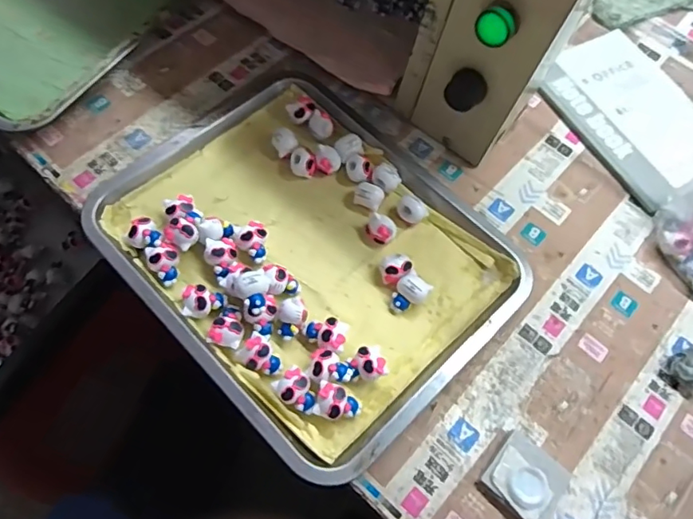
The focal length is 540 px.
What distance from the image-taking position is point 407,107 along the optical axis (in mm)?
521

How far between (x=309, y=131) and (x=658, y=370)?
0.36m

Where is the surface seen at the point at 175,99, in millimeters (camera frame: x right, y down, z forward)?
(-166, -154, 507)

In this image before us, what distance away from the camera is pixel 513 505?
1.248 feet

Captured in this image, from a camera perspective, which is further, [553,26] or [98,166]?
[98,166]

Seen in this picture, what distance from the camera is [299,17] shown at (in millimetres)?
563

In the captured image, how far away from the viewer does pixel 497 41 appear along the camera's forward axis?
40.3 centimetres

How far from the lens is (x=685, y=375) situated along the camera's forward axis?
1.455 feet

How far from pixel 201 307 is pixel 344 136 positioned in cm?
20.4

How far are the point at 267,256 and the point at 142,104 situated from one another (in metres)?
0.21

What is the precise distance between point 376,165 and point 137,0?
31.0cm

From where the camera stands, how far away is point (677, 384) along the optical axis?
455 mm

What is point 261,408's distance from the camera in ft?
1.23

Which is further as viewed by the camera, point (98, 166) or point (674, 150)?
point (674, 150)

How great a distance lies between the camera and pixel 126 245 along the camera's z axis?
0.42 m

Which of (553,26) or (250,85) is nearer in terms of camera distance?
(553,26)

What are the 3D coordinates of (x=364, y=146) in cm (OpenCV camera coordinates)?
(1.5, -10.2, 49.1)

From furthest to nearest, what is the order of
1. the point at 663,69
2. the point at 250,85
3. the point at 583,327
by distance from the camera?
the point at 663,69 → the point at 250,85 → the point at 583,327

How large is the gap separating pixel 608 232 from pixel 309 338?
0.977ft

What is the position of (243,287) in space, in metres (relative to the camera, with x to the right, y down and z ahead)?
(-0.076, 0.021, 0.388)

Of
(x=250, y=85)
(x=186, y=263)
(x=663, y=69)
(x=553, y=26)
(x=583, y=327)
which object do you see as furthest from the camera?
(x=663, y=69)

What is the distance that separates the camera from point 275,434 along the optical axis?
36.4cm

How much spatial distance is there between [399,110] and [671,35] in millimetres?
347
